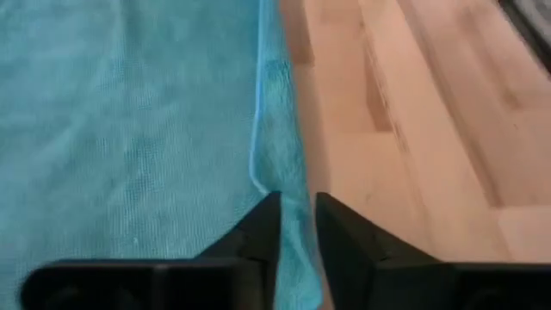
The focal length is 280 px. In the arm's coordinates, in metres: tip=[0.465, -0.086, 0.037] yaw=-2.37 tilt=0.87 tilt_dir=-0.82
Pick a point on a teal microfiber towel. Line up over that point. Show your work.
Teal microfiber towel: at (130, 129)
Going straight down, the gripper lands at: (295, 233)
Offset right in the picture ≈ -0.103 m
Offset up in the picture ≈ 0.065 m
Picture right, in the arm's axes = (cos(yaw), sin(yaw)) = (cos(-2.37), sin(-2.37)) = (-0.717, -0.697)
Picture up, in the arm's axes = (-sin(yaw), cos(yaw)) = (0.697, -0.717)
Move = offset right × picture right + offset up × picture up = -0.103 × (-0.717, -0.697) + 0.065 × (0.697, -0.717) = (0.119, 0.025) m
Target = tip + move = (0.465, -0.086) + (0.119, 0.025) = (0.584, -0.061) m
Distance to move = √(0.119² + 0.025²) = 0.122 m
Lined up before moving (within 0.02 m)? 0.122 ≥ 0.02, so no
